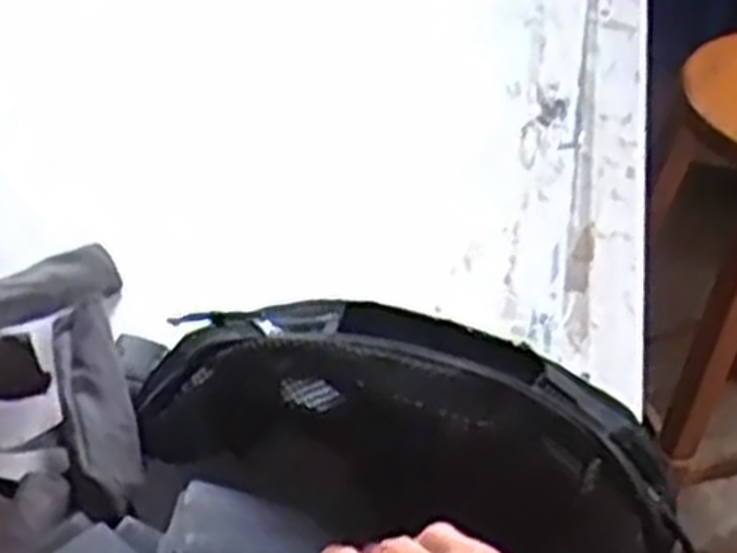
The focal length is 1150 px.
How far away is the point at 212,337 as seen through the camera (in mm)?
610

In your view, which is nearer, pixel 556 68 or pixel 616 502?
pixel 616 502

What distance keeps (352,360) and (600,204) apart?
316 mm

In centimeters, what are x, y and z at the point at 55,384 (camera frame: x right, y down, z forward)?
(-16.3, 5.6, 60.5)

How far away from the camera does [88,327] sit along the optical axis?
2.048ft

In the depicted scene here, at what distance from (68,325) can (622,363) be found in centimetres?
32.2

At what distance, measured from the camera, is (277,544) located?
539mm

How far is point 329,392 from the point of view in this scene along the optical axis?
580 mm

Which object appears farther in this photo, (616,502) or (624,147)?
(624,147)

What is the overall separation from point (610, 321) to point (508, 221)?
108 millimetres

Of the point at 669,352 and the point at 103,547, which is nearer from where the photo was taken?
the point at 103,547

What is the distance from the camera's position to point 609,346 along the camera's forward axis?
71.1 centimetres

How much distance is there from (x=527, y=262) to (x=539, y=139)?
14.6cm

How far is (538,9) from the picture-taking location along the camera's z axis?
3.335 ft

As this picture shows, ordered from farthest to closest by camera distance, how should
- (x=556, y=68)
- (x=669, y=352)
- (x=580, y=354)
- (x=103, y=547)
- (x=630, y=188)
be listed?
(x=669, y=352), (x=556, y=68), (x=630, y=188), (x=580, y=354), (x=103, y=547)

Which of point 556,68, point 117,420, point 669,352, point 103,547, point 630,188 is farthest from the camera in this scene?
point 669,352

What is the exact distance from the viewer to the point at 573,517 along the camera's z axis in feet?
1.850

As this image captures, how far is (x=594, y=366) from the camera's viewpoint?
27.30 inches

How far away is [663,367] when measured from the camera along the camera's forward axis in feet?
5.540

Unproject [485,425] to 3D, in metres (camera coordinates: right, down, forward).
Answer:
(0.057, 0.073, 0.562)

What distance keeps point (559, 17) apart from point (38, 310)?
1.841 ft

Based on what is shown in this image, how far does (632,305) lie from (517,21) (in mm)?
370

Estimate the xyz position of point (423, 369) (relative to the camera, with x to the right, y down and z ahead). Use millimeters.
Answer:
(27, 45, 555)
